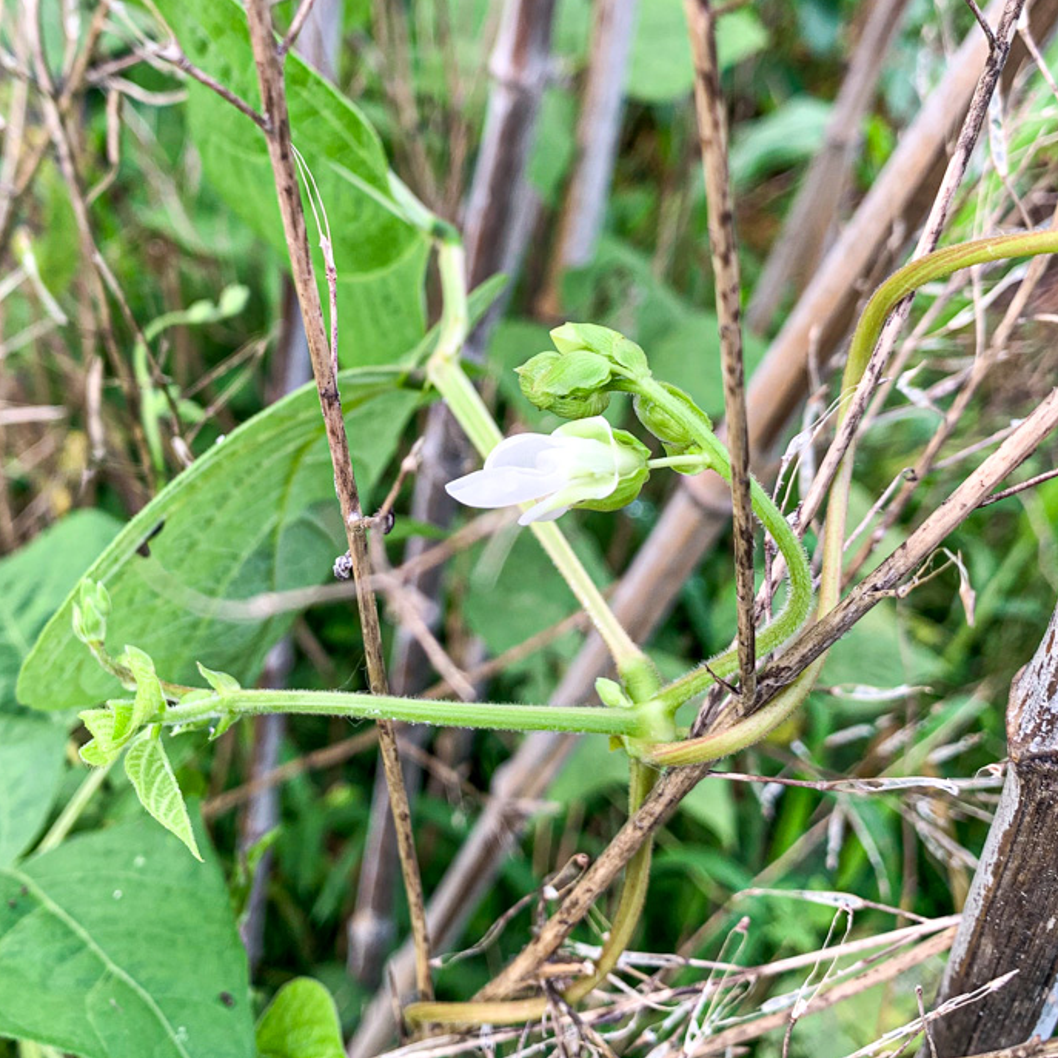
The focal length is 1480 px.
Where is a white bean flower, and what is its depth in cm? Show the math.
Position in the image: (558, 472)
Edges: (447, 490), (649, 456)
Apparent size = √((649 − 447)² + (490 − 456)²) = 205 px
Physical size ≈ 2.8 cm
Depth = focal length × physical size / apparent size = 1480 × 2.8 / 205 = 20.2 cm
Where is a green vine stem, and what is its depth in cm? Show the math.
Position in the image: (418, 712)
Edges: (177, 704), (653, 723)
Apparent size = √((653 − 177)² + (723 − 704)²) = 476 px
Physical size ≈ 6.7 cm
Depth = focal length × physical size / apparent size = 1480 × 6.7 / 476 = 20.8 cm
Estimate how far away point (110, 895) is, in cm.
30.6
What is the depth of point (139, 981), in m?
0.282
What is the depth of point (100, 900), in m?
0.305
